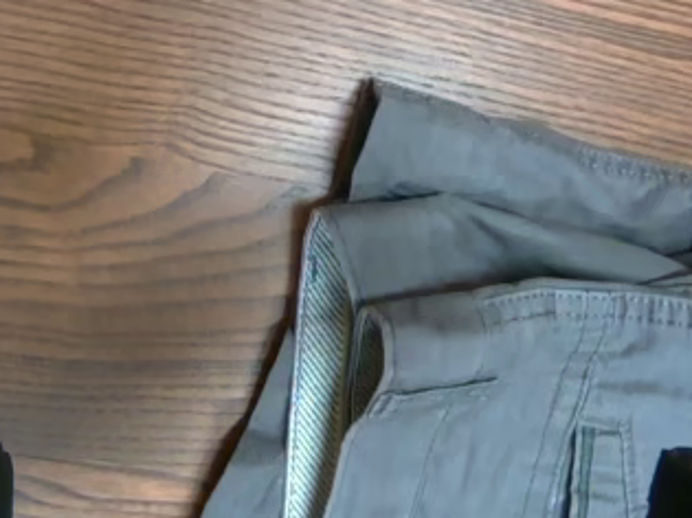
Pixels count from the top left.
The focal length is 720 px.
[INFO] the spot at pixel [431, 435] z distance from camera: 27.4 cm
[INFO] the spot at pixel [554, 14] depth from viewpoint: 28.7 cm
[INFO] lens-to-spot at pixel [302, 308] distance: 27.5 cm
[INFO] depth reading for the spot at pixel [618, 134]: 29.9 cm
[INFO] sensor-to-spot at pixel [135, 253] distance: 27.1 cm
